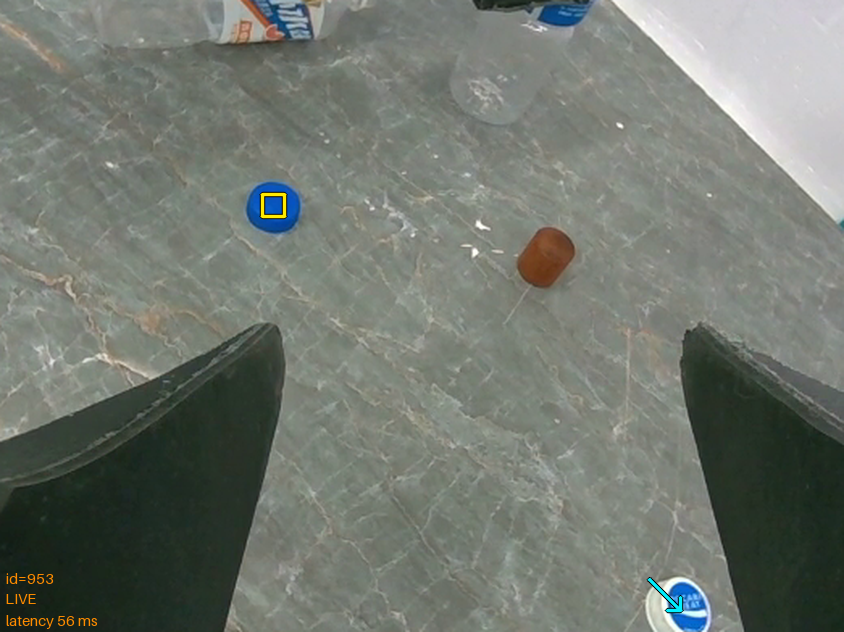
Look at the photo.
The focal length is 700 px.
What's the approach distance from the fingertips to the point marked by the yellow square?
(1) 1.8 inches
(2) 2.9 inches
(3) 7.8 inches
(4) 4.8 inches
3
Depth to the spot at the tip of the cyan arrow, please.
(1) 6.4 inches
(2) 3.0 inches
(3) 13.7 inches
3
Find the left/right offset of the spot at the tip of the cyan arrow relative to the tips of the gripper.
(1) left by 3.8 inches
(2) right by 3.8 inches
2
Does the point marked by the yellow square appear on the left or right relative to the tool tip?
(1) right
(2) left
2
